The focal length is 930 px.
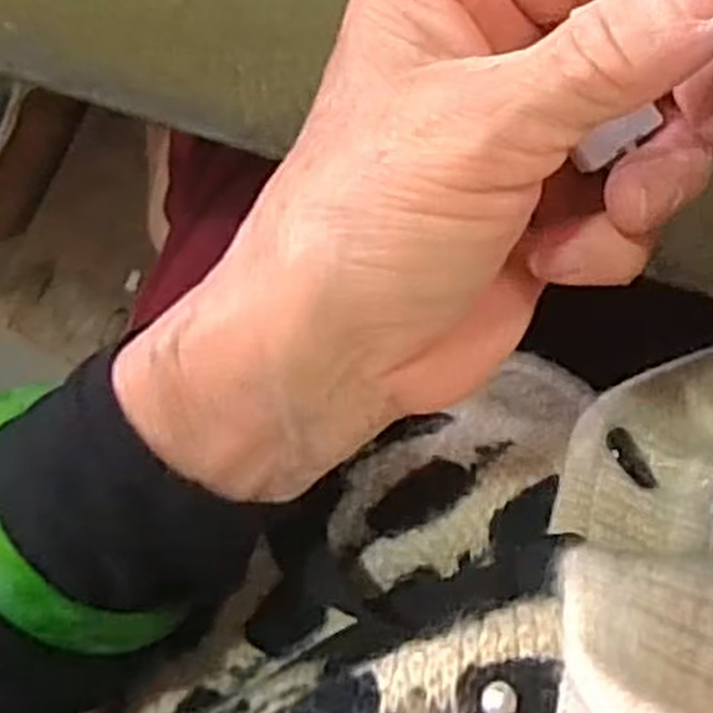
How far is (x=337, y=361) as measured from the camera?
0.183 meters

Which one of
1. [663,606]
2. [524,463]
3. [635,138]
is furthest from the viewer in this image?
[524,463]

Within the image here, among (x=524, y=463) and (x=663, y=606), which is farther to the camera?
(x=524, y=463)

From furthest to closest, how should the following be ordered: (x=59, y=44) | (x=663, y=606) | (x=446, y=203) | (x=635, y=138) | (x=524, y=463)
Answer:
(x=524, y=463) → (x=59, y=44) → (x=663, y=606) → (x=635, y=138) → (x=446, y=203)

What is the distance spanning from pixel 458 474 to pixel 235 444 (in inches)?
4.40

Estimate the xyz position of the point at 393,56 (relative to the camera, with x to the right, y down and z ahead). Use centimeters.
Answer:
(0.7, -5.9, 17.6)

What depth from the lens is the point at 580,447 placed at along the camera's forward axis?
11.16 inches

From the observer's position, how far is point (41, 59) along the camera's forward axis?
0.259 metres

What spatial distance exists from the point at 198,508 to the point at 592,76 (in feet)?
0.419

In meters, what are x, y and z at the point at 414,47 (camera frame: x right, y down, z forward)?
(0.012, -0.061, 0.176)

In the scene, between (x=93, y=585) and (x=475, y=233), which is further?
(x=93, y=585)

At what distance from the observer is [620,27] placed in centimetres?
15.3

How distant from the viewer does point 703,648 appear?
204mm

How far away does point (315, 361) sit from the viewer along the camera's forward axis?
18.2 centimetres

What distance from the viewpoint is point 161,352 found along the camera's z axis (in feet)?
0.647

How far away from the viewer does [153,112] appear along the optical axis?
0.852 feet

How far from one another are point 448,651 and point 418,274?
3.78 inches

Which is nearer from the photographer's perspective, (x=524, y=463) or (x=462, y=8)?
(x=462, y=8)

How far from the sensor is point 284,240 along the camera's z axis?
0.574ft

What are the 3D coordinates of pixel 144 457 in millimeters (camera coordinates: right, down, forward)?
(-44, 20, 207)

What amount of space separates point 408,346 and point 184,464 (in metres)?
0.058

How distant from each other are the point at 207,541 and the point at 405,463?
3.48 inches

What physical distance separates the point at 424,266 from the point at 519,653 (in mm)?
99
